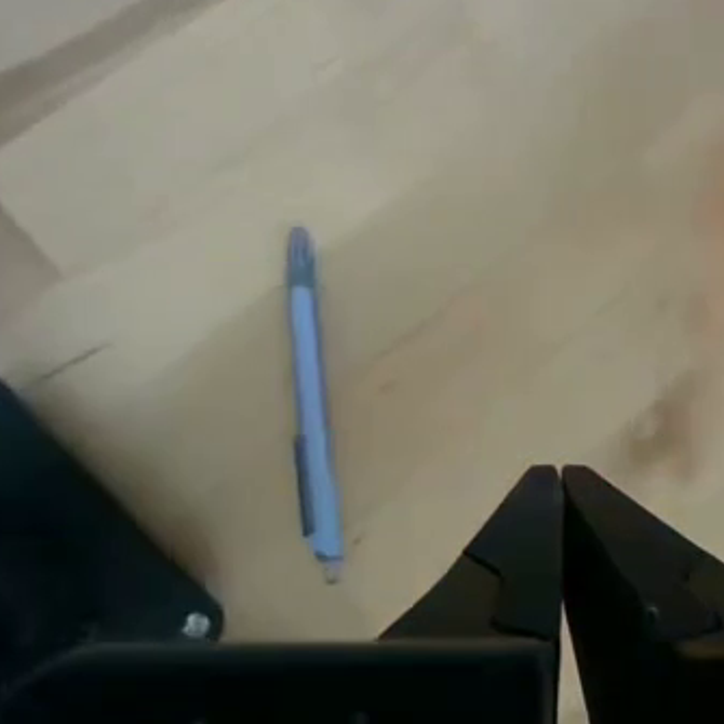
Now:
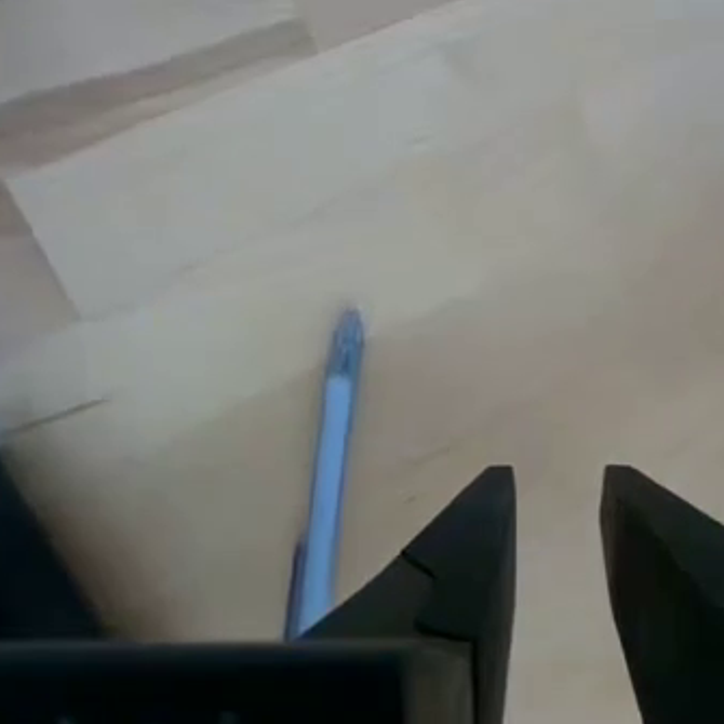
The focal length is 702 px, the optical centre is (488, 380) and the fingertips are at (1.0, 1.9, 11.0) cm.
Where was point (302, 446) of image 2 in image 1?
[281, 355]
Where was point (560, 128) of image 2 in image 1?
[451, 32]
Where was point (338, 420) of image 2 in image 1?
[306, 324]
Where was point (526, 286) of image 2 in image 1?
[449, 180]
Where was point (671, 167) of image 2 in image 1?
[558, 50]
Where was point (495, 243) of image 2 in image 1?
[414, 146]
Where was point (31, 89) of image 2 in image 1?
out of view
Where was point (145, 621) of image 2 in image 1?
[186, 528]
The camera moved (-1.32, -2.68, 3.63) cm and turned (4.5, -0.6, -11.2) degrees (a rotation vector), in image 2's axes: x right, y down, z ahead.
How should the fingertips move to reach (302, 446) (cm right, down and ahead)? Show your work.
Same point in image 1: (281, 355)
Lens distortion: small
Corrected for the turn = (281, 355) rotated by (-4.5, 0.6, 11.2) degrees = (293, 371)
Disparity in y = 371 − 446 = -75 px
Pixels from centre = 371 − 380 = -9 px
Depth = (focal length × move down − pixels from centre × move ahead) / disparity = (702 × (-2.68) − (-9) × 3.63) / (-75) = (-1881.36 − (-32.67)) / (-75) = -1848.69 / (-75) = 24.6 cm
Right of the camera = (x − centre x) × depth / focal length = (302 − 488) × 24.6 / 702 = -6.5 cm
Down from the camera = (y − centre y) × depth / focal length = (446 − 380) × 24.6 / 702 = 2.3 cm
Offset = (right, down, depth) − fingertips = (-6.5, 2.3, 24.6) − (1.0, 1.9, 11.0) = (-7.5, 0.4, 13.6) cm
Between the fingers? no
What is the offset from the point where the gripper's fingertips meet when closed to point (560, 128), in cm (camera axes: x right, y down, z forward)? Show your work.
Same point in image 1: (451, 32)
Lens distortion: small
Corrected for the turn = (451, 32) rotated by (-4.5, 0.6, 11.2) degrees = (520, 98)
Disparity in x = 520 − 560 = -40 px
Pixels from centre = 520 − 488 = 32 px
Depth = (focal length × move right − pixels from centre × move ahead) / disparity = (702 × (-1.32) − 32 × 3.63) / (-40) = (-926.64 − 116.16) / (-40) = -1042.8 / (-40) = 26.1 cm
Right of the camera = (x − centre x) × depth / focal length = (560 − 488) × 26.1 / 702 = 2.7 cm
Down from the camera = (y − centre y) × depth / focal length = (128 − 380) × 26.1 / 702 = -9.4 cm
Offset = (right, down, depth) − fingertips = (2.7, -9.4, 26.1) − (1.0, 1.9, 11.0) = (1.7, -11.3, 15.1) cm
Between the fingers? no
